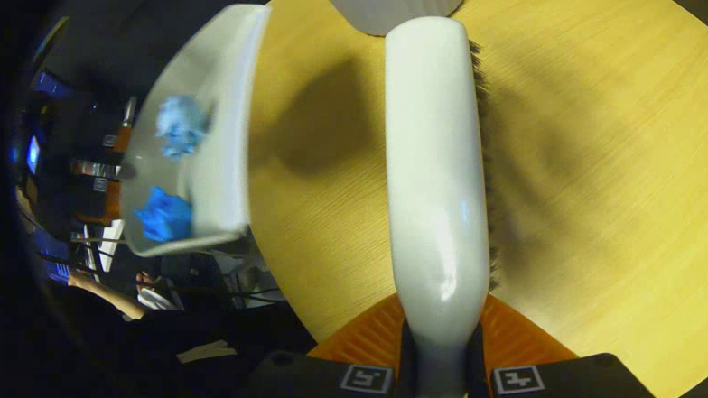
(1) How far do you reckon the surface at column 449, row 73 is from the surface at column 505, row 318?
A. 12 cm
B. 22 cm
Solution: A. 12 cm
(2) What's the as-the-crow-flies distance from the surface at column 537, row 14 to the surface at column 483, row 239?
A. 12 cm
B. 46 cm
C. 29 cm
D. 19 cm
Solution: D. 19 cm
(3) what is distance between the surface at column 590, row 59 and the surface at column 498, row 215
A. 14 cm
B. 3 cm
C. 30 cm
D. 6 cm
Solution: A. 14 cm
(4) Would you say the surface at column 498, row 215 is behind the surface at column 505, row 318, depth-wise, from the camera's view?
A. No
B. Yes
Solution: B. Yes
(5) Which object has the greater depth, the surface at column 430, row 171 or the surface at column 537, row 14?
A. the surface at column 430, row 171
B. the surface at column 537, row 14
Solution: B. the surface at column 537, row 14
